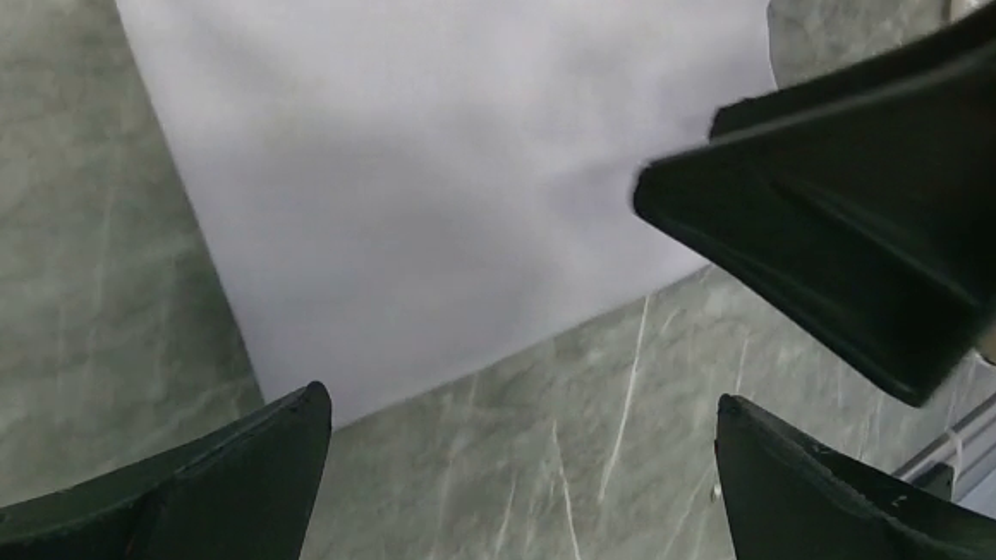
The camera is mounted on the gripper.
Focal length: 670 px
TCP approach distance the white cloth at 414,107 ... 10 centimeters
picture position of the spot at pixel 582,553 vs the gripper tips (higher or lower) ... lower
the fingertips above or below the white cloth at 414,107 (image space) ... below
